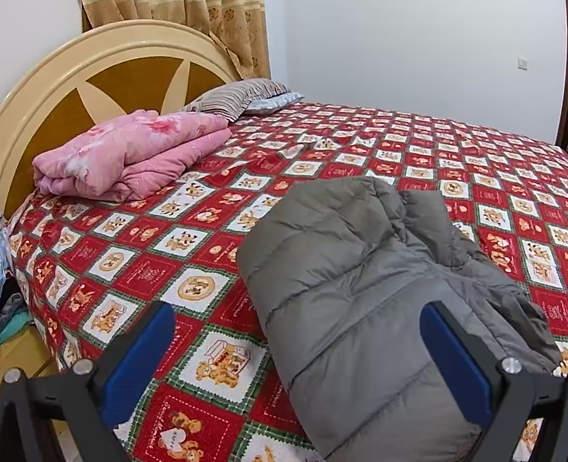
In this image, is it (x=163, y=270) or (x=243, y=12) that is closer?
(x=163, y=270)

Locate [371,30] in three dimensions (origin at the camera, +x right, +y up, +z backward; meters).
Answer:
(0.691, 1.613, -1.892)

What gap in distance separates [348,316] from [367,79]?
2.396 meters

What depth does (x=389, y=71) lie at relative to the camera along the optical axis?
6.632ft

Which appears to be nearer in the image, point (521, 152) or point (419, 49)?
point (521, 152)

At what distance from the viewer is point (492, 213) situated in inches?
20.38

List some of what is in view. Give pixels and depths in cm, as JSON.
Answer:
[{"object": "folded pink quilt", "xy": [135, 151], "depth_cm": 63.2}, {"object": "red bear-pattern bedspread", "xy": [518, 179], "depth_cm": 66.2}, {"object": "round cream headboard", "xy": [63, 83], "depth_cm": 75.3}, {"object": "grey puffer jacket", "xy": [365, 304], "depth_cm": 24.5}]

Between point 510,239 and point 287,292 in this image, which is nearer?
point 287,292

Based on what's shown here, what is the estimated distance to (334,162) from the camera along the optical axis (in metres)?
0.759

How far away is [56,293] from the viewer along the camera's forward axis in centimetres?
40.6

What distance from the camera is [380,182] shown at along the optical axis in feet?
1.149

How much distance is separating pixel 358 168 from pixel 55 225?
795 millimetres

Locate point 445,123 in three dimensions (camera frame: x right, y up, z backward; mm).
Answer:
(784, 515, -1203)

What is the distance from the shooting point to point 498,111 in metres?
1.754

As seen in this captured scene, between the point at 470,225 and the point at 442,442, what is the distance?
46.8 cm

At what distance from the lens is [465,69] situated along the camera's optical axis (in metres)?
1.724

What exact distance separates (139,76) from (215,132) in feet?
1.870

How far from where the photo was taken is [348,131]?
3.438 ft
